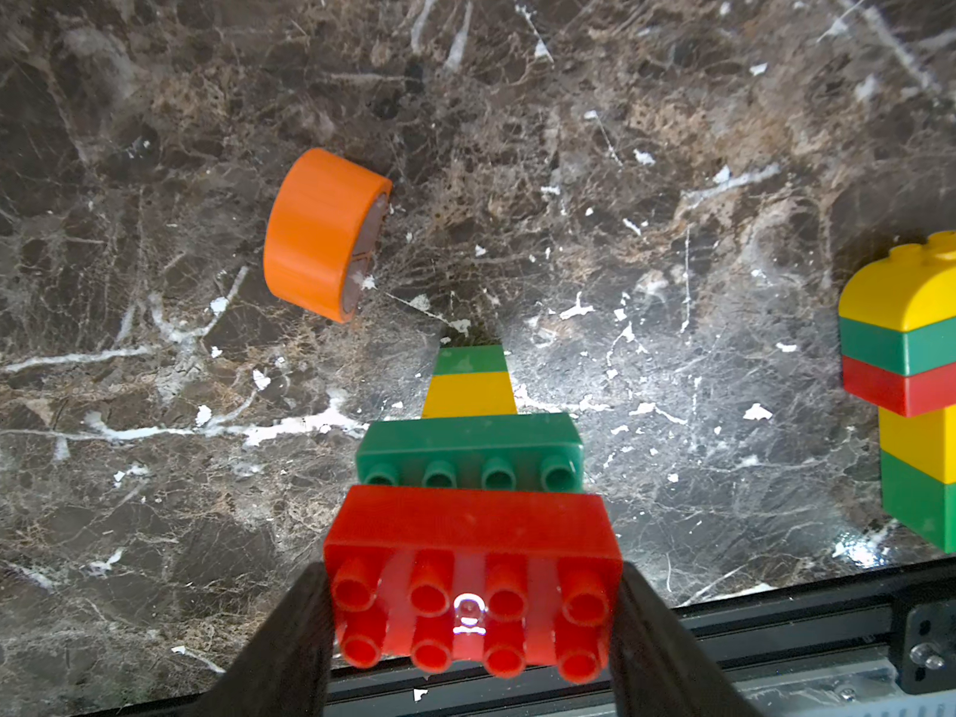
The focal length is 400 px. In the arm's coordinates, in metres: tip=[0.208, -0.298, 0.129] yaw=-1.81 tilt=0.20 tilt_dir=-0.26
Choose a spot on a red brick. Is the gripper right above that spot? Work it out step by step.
Red brick: at (471, 533)
Where the gripper would land: (467, 586)
Offset right in the picture ~ 0.001 m
Offset up in the picture ~ 0.017 m
Picture right, in the arm's axes = (cos(yaw), sin(yaw)) = (cos(-1.81), sin(-1.81)) = (-0.237, -0.972)
Picture up, in the arm's axes = (-sin(yaw), cos(yaw)) = (0.972, -0.237)
Move = offset right * picture right + offset up * picture up = 0.001 * (-0.237, -0.972) + 0.017 * (0.972, -0.237) = (0.016, -0.005) m
Goal = tip + move = (0.208, -0.298) + (0.016, -0.005) = (0.224, -0.303) m
Distance to move = sqrt(0.016**2 + (-0.005)**2) = 0.017 m
Lined up (within 0.02 m)? 0.017 < 0.02, so yes
